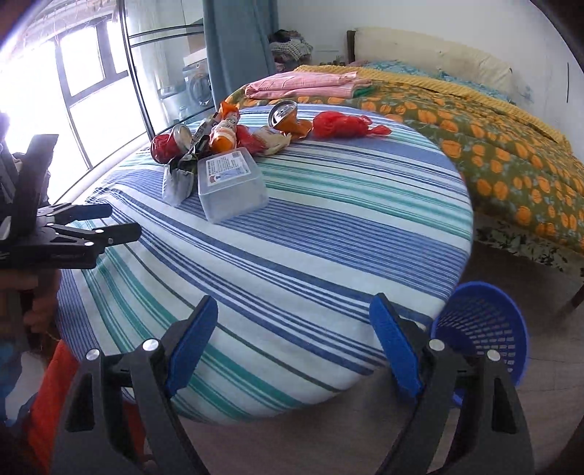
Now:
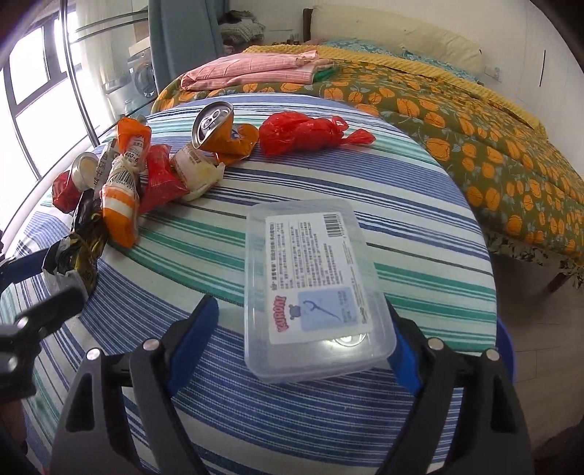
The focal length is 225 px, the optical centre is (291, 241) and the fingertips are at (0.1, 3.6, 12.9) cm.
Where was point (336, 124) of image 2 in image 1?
[363, 120]
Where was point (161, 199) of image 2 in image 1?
[249, 150]
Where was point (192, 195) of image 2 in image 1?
[269, 151]
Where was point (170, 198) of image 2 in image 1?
[254, 151]
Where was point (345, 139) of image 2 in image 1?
[370, 130]
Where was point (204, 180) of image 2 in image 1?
[278, 142]
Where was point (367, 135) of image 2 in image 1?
[385, 128]
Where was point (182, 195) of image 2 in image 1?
[263, 150]
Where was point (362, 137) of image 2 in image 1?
[381, 130]
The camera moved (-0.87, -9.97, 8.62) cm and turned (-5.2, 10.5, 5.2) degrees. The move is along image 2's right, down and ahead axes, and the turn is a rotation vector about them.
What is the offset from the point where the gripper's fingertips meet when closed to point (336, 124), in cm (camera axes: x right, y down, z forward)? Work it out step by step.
In image 1: (363, 120)
Lens distortion: too large to triangulate
Depth ≈ 20.6 cm
Right of the camera ≈ 4.6 cm
Down from the camera ≈ -12.1 cm
Offset = (right, down, depth) - fingertips = (4.6, -12.1, 20.6) - (0.1, 3.6, 12.9) = (4.5, -15.7, 7.7) cm
If I closed now, would that point be between the fingertips? no
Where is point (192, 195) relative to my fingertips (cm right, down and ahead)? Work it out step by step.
In image 1: (269, 151)
Lens distortion: too large to triangulate
Depth ≈ 16.7 cm
Right of the camera ≈ -8.0 cm
Down from the camera ≈ -3.8 cm
Offset = (right, down, depth) - fingertips = (-8.0, -3.8, 16.7) - (0.1, 3.6, 12.9) = (-8.1, -7.4, 3.8) cm
If I closed now, would that point be between the fingertips? no
